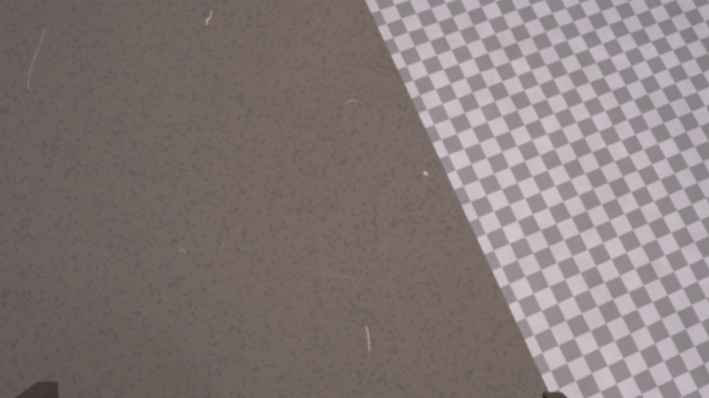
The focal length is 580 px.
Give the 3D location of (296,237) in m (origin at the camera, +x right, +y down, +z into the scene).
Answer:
(-0.022, 0.015, 0.224)

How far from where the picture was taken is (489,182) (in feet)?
3.360

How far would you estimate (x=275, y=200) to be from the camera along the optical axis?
0.743 feet

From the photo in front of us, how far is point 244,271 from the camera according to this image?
21.9cm

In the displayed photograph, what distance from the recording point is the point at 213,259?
8.64 inches

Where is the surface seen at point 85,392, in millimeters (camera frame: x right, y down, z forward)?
(-95, 68, 206)

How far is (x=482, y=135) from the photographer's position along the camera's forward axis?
1.045 metres

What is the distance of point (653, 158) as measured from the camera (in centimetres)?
105.4

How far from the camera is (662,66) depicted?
110.1cm

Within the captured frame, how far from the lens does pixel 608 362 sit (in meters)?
0.962

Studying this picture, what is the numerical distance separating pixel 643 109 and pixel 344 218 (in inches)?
40.19

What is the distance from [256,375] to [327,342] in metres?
0.028

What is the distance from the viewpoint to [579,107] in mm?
1070

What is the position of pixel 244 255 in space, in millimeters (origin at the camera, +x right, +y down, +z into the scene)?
(-42, 21, 221)

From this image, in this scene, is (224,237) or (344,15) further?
(344,15)

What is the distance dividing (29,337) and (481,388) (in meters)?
0.164

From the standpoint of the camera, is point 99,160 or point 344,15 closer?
point 99,160

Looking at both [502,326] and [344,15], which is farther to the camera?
[344,15]

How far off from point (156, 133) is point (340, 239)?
0.274 feet

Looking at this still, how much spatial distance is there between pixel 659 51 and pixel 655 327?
0.518 metres

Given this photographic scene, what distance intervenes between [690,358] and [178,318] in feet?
3.305
